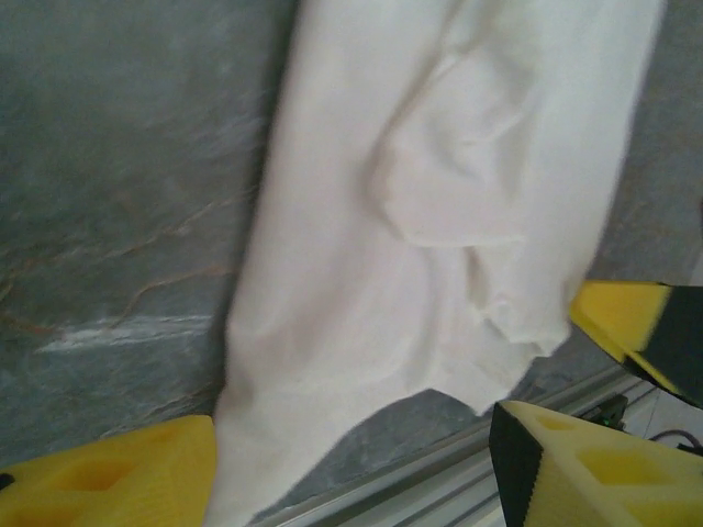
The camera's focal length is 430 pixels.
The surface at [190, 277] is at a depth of 13.1 cm.
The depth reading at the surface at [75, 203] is 10.7 cm.
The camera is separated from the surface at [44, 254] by 10.5 cm.
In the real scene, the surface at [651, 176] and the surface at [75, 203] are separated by 42.7 cm, point to point.
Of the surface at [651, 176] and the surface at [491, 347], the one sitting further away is the surface at [651, 176].
